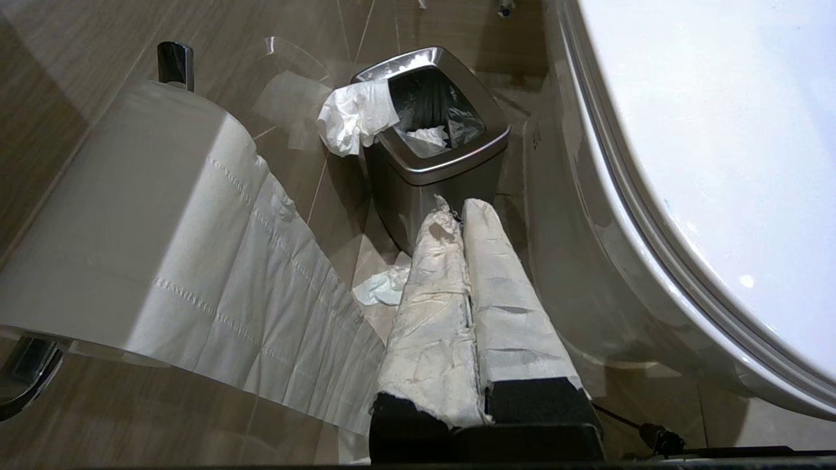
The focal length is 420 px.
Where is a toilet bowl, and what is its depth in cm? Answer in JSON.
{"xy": [680, 136], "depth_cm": 36.2}
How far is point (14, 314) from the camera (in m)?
0.12
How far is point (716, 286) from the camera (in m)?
0.31
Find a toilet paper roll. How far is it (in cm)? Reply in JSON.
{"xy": [170, 268], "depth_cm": 14.8}
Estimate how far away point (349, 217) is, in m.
0.72
